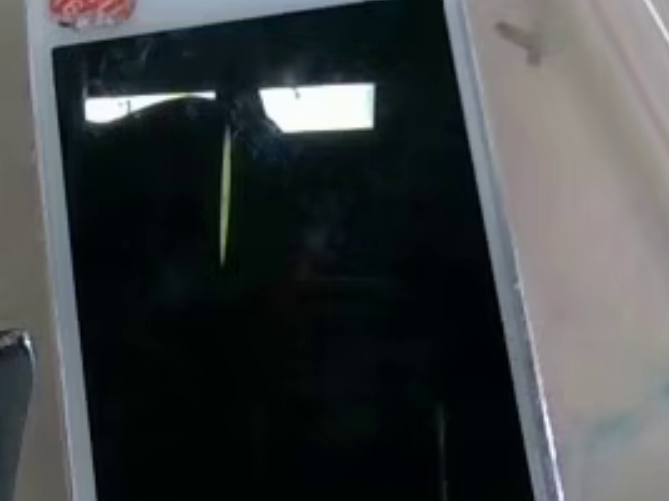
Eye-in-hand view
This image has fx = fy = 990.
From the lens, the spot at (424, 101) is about 124 millimetres away.
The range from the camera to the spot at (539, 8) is 155 millimetres.
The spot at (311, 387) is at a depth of 113 millimetres.
